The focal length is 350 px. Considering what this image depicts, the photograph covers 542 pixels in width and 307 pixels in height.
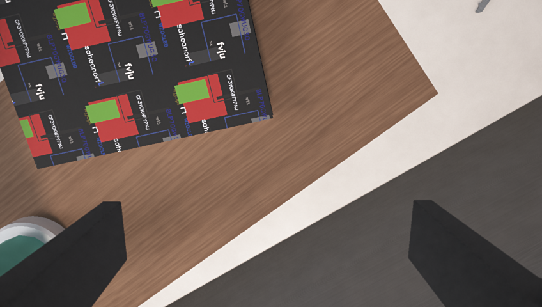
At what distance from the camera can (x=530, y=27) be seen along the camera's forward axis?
1.121 ft

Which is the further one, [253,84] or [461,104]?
[461,104]

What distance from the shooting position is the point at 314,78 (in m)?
0.354

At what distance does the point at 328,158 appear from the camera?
0.371m

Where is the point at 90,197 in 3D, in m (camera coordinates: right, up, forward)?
(-0.197, -0.048, 0.382)

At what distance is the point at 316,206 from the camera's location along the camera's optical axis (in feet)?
1.254

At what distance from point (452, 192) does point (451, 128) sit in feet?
1.622

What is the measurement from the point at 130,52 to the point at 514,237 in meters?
0.631

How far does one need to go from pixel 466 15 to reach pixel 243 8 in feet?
0.709

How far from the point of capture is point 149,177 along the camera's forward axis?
14.84 inches

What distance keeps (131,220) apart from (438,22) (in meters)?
0.378

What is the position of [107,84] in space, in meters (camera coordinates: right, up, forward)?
(-0.152, 0.064, 0.326)

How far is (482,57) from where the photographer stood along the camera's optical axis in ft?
1.141

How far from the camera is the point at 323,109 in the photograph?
36.0 centimetres

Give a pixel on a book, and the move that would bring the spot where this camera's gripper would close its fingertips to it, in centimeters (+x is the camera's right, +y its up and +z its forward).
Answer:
[128, 72], offset (-13.0, 10.3, 19.4)

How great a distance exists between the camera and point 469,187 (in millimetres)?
774

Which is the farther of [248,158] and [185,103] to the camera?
[248,158]
